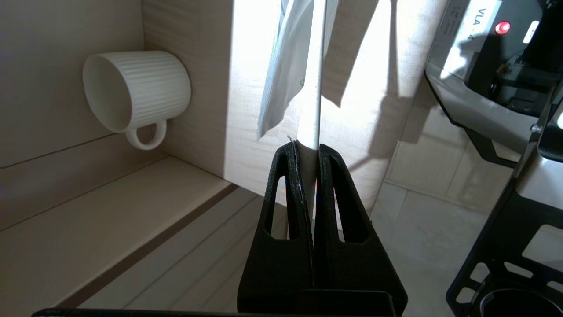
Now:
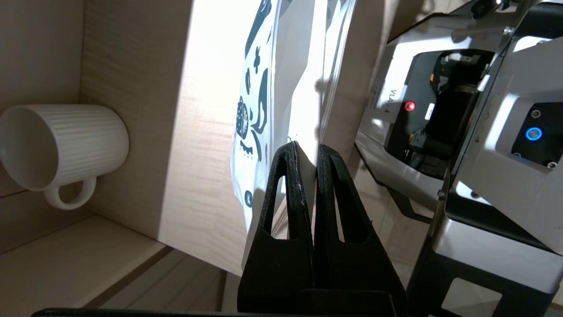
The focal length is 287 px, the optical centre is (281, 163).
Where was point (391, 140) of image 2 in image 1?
[474, 73]
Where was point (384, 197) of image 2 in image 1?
[460, 140]
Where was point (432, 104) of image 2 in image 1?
[535, 21]
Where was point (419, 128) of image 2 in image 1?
[514, 55]
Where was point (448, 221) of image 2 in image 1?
[542, 160]
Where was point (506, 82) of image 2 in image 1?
out of view
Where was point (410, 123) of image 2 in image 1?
[503, 49]
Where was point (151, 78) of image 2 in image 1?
[205, 17]
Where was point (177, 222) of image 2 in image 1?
[240, 161]
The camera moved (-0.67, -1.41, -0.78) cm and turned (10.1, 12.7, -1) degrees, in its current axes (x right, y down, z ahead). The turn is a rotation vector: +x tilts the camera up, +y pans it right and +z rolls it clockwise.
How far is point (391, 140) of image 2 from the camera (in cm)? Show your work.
Same point in image 1: (474, 73)
Lens distortion: small
Without the rotation = (474, 73) rotated by (-10.1, -12.7, 1) degrees = (389, 135)
Disparity in y = 135 - 140 = -5 px, too small to triangulate
Depth ≈ 78.1 cm
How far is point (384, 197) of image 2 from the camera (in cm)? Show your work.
Same point in image 1: (460, 140)
Lens distortion: small
Without the rotation = (460, 140) rotated by (-10.1, -12.7, 1) degrees = (381, 193)
Disparity in y = 193 - 197 = -4 px, too small to triangulate
Depth ≈ 90.3 cm
